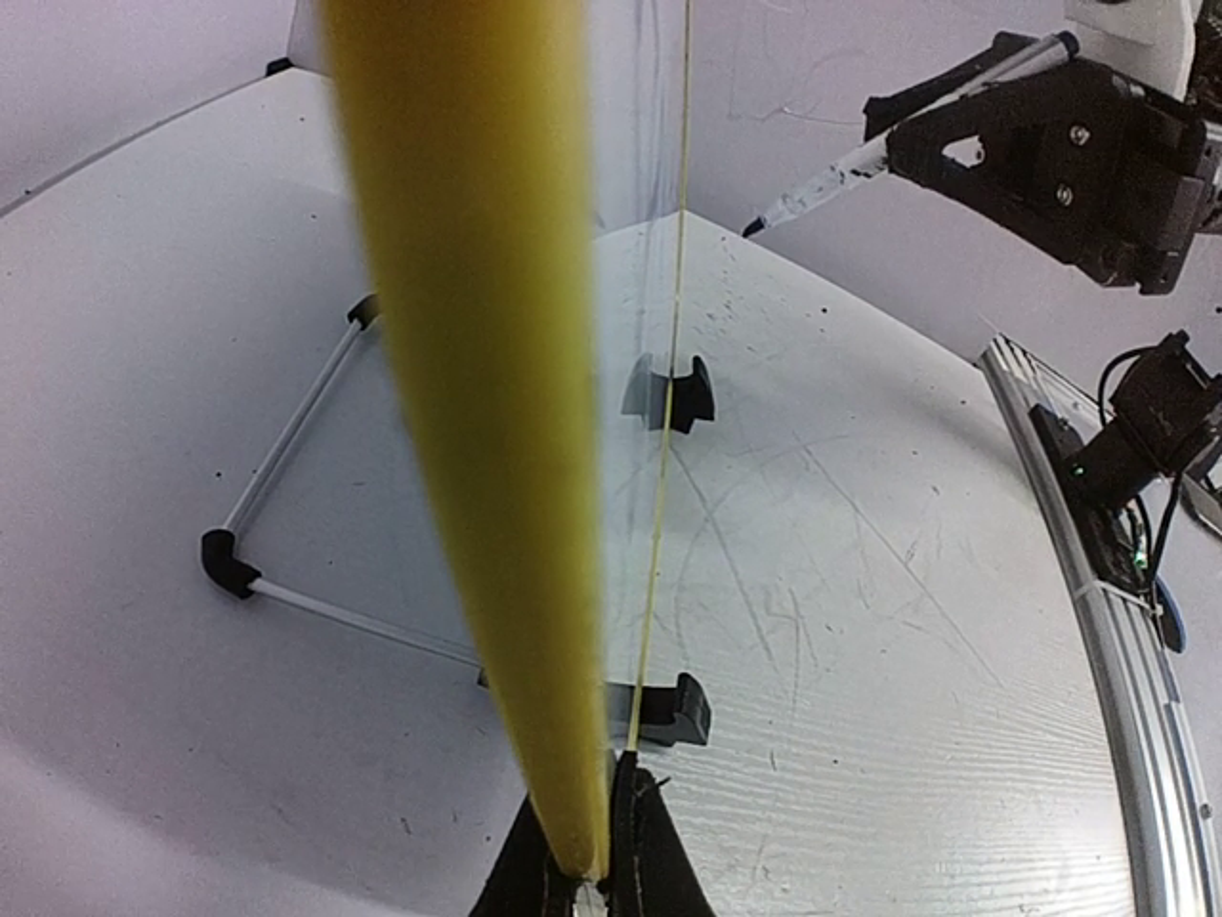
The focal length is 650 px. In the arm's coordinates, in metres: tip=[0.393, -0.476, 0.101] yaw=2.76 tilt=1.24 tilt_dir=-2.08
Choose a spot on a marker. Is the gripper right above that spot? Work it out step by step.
Marker: at (1051, 52)
Going straight down, the gripper lands at: (481, 853)
Offset right in the picture ≈ 0.103 m
Offset up in the picture ≈ 0.157 m
Picture right, in the arm's axes = (cos(yaw), sin(yaw)) = (cos(2.76), sin(2.76)) = (-0.928, 0.372)
Picture up, in the arm's axes = (-sin(yaw), cos(yaw)) = (-0.372, -0.928)
Move = offset right * picture right + offset up * picture up = 0.103 * (-0.928, 0.372) + 0.157 * (-0.372, -0.928) = (-0.154, -0.107) m
New position = tip + move = (0.393, -0.476) + (-0.154, -0.107) = (0.239, -0.583) m
Distance to move = sqrt((-0.154)^2 + (-0.107)^2) = 0.188 m
Lined up (within 0.02 m)? 0.188 >= 0.02, so no
